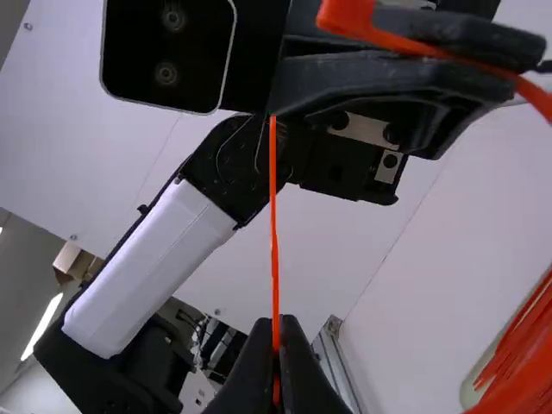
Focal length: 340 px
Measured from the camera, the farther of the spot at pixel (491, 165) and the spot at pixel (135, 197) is the spot at pixel (135, 197).
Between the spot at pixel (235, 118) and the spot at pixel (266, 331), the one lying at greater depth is the spot at pixel (235, 118).
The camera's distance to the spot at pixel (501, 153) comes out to 654mm.
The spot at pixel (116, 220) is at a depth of 802mm.
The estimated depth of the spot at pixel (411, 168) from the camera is 811mm.
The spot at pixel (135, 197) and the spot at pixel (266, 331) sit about 788mm from each other.
